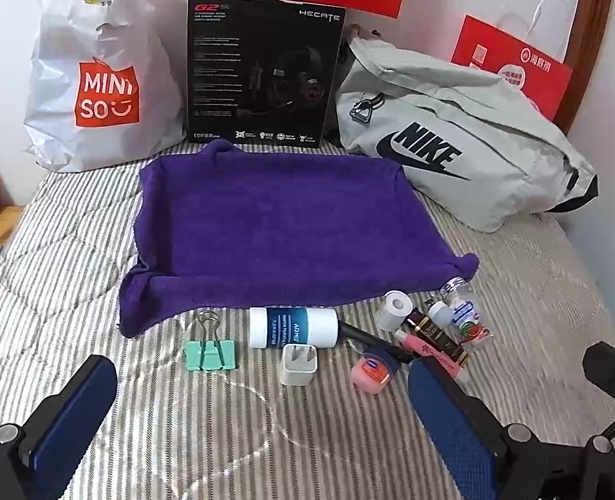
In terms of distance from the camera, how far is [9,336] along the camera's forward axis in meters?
0.243

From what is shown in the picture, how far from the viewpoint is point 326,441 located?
0.250 m

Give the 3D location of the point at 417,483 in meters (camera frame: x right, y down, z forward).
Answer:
(0.098, 0.191, 0.232)

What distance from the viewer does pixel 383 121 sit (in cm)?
48.1

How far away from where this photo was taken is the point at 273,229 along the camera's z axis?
1.304 ft

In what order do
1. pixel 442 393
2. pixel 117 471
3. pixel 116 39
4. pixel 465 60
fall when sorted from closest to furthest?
pixel 442 393, pixel 117 471, pixel 116 39, pixel 465 60

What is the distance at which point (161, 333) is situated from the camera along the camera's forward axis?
11.40 inches

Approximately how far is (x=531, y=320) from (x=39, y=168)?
0.904 meters

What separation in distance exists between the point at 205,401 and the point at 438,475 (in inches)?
8.30

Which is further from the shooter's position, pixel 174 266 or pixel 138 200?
pixel 138 200

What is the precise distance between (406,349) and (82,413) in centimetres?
29.8

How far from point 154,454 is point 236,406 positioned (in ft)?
0.258

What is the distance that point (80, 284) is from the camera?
305mm

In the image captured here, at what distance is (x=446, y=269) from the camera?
35.6 cm

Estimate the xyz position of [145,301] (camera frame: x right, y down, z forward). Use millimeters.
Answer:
(-141, 45, 280)

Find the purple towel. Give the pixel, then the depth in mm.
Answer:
(285, 228), 401 mm

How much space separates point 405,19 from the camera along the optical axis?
0.485 metres

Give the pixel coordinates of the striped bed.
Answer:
[268,461]

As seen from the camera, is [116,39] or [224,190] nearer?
[116,39]
